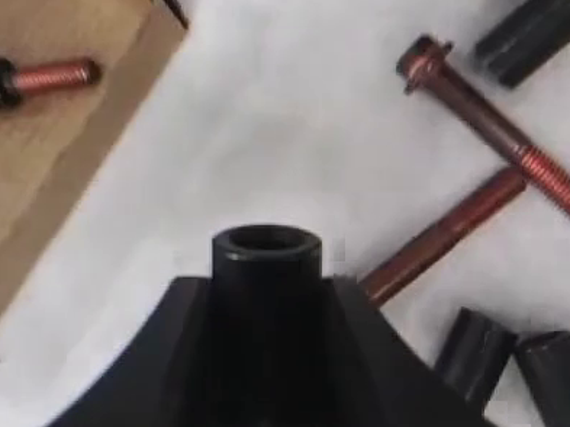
What's the range from the camera to the surface at (x=260, y=67)? No need to be exact.
9 inches

Need depth of the black sleeve at (x=266, y=372) from the camera. No need to be exact.
4 inches

What's the 3D distance the black sleeve at (x=266, y=372) to the surface at (x=260, y=67)? No need to be exact.
6 inches

Depth of the surface at (x=380, y=6) from the viewer? No need to be exact.
9 inches

Measure how far the surface at (x=327, y=288) and the surface at (x=93, y=294) are from each other. No need to be exact.
6 inches

Determine whether the surface at (x=73, y=318) is positioned at a distance of less than 20 inches from the camera.
yep

